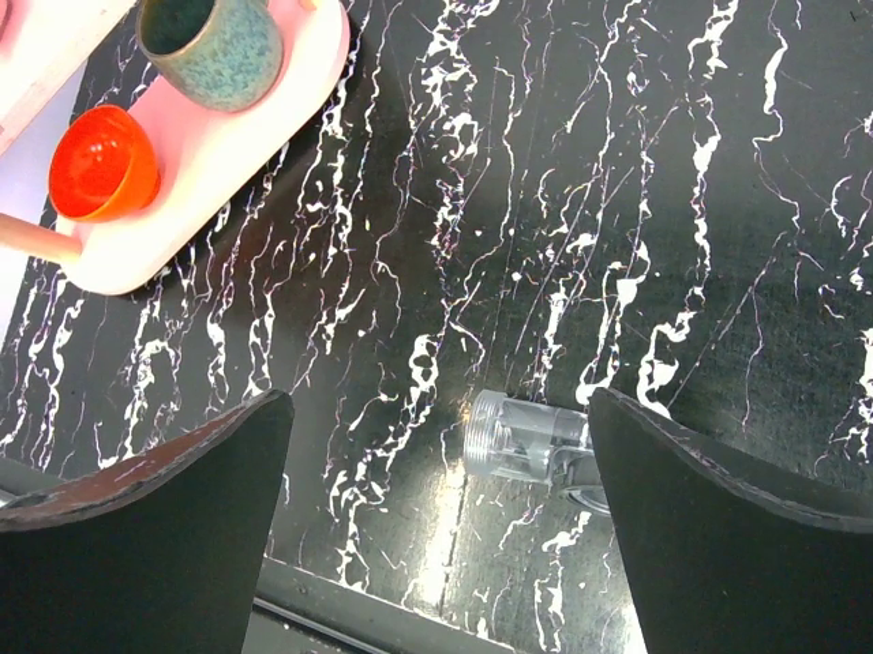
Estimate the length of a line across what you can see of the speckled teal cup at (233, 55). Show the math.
True size ≈ 10.9 cm
Endpoints: (145, 55), (281, 55)
Apparent size = 281 − 145 = 136 px
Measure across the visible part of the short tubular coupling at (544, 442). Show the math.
True size ≈ 4.9 cm
Endpoints: (532, 481), (555, 408)
Apparent size = √((555 − 532)² + (481 − 408)²) = 77 px
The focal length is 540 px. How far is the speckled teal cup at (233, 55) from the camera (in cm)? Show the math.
Distance = focal length × true size / apparent size = 540 × 10.9 / 136 = 43.3 cm
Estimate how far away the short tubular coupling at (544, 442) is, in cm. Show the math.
Distance = focal length × true size / apparent size = 540 × 4.9 / 77 = 34.4 cm
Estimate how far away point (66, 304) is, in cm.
59.0
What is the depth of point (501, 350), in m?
0.395
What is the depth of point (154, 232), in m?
0.516
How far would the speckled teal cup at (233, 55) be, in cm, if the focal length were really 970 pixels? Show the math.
Distance = focal length × true size / apparent size = 970 × 10.9 / 136 = 77.7 cm
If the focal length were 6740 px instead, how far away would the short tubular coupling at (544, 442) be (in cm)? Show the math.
Distance = focal length × true size / apparent size = 6740 × 4.9 / 77 = 428.9 cm
